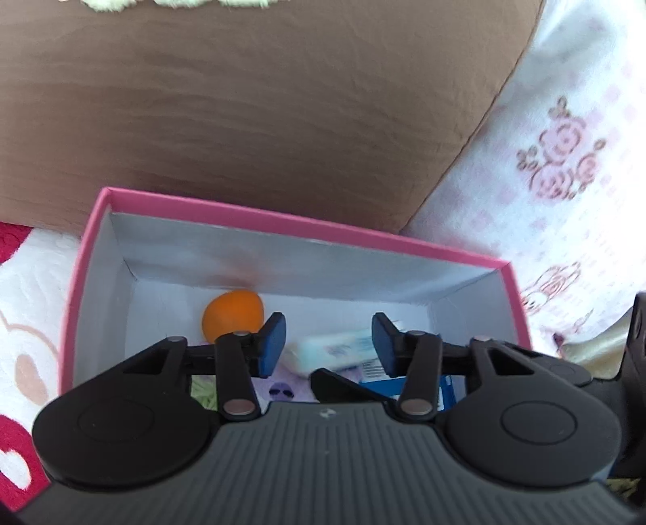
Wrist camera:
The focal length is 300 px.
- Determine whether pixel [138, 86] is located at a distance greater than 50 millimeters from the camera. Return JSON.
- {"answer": true}
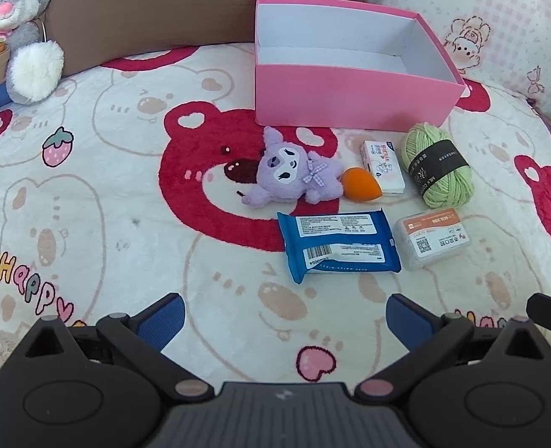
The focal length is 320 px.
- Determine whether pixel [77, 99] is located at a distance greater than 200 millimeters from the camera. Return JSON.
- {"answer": true}
